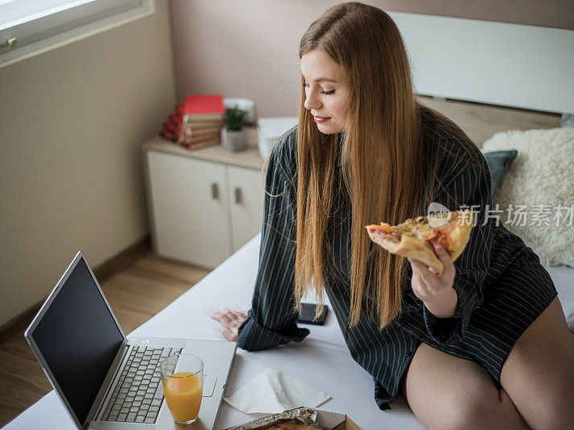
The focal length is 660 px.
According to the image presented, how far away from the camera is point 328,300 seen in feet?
6.68

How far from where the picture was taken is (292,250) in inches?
67.0

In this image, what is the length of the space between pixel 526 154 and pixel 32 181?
178cm

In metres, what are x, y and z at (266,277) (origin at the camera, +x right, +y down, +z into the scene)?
(-0.06, 0.16, 1.74)

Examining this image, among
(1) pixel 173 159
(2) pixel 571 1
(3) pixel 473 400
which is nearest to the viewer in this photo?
(3) pixel 473 400

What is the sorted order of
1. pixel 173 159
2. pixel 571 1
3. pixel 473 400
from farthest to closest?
pixel 173 159
pixel 571 1
pixel 473 400

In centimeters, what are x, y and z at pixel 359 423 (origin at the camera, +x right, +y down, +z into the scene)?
(16, 47, 149)

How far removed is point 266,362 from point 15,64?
4.66 feet

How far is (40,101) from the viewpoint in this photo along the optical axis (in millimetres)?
2454

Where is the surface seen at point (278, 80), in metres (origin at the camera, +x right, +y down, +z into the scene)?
(-0.04, -0.60, 2.93)

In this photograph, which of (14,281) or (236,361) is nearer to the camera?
(236,361)

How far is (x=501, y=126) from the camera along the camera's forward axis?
2.51 meters

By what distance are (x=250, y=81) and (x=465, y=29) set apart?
3.27ft

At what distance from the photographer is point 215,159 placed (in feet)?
9.20

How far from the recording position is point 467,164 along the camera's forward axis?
146 cm

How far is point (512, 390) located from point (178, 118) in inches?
77.7

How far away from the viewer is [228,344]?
170 centimetres

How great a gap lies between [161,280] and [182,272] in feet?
0.38

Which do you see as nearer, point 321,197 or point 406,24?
point 321,197

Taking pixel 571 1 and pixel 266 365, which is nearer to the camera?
pixel 266 365

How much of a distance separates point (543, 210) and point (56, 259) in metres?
1.84

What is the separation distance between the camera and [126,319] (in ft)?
8.66

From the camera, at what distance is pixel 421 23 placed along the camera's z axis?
2522 millimetres
